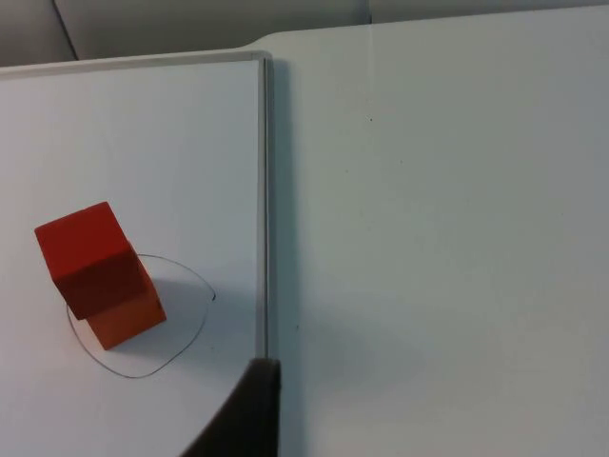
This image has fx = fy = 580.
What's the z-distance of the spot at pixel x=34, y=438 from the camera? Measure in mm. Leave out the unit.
396

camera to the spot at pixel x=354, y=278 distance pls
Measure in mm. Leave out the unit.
466

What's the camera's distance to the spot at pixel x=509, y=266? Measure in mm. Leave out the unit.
462

